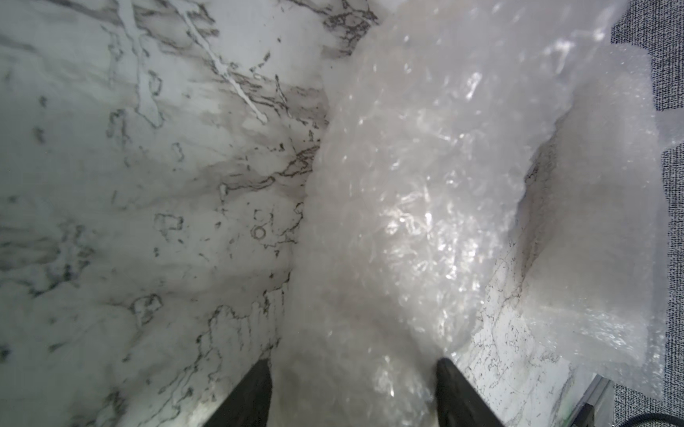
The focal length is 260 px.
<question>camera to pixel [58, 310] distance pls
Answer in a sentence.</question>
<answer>The camera sees pixel [58, 310] at a depth of 76 millimetres.</answer>
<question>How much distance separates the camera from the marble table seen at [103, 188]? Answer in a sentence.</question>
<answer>In this image, the depth of the marble table seen at [103, 188] is roughly 81 millimetres.</answer>
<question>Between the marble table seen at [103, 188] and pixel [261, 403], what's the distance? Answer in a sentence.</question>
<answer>The distance separating the marble table seen at [103, 188] and pixel [261, 403] is roughly 81 millimetres.</answer>
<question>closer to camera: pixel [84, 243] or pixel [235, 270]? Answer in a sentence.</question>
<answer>Depth-wise, of pixel [84, 243] and pixel [235, 270], the nearer is pixel [84, 243].</answer>
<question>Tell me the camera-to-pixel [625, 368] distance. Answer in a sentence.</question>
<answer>The range from the camera to pixel [625, 368] is 223 millimetres.</answer>
